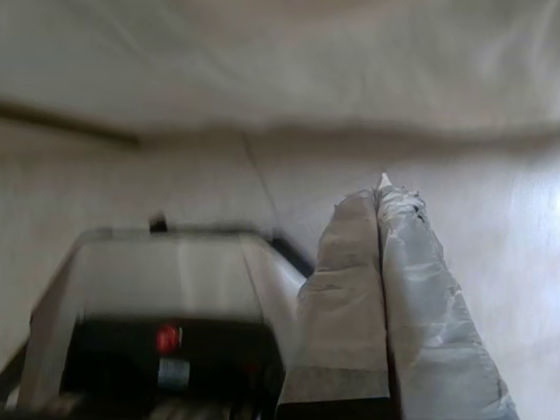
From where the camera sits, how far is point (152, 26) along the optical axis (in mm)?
348

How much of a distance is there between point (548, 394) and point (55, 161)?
0.912m

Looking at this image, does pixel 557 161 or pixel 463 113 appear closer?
pixel 463 113

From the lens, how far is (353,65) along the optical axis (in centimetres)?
33.8

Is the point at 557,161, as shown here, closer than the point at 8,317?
Yes

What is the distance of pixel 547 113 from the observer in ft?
1.373

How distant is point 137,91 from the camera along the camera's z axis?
1.566 feet

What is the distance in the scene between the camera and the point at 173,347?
0.600 meters

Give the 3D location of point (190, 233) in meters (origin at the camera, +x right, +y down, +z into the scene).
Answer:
(-0.102, 0.028, 0.604)

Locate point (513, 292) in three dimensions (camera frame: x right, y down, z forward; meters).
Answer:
(0.337, 0.118, 0.684)

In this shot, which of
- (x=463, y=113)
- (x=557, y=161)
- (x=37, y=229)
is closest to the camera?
(x=463, y=113)

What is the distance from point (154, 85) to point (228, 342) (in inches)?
11.37

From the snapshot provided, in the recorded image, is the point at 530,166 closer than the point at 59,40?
No

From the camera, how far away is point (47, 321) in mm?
660

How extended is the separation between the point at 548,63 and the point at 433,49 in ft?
0.275

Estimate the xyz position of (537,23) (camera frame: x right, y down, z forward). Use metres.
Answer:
(0.156, -0.113, 0.290)

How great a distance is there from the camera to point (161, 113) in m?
0.572

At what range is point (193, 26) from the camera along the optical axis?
1.097 feet

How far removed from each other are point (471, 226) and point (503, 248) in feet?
0.184

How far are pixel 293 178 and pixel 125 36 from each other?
1.534 feet

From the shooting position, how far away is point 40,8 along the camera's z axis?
1.225 ft

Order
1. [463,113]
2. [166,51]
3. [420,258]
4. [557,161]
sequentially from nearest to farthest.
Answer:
[420,258] → [166,51] → [463,113] → [557,161]

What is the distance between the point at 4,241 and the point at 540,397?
0.987 m
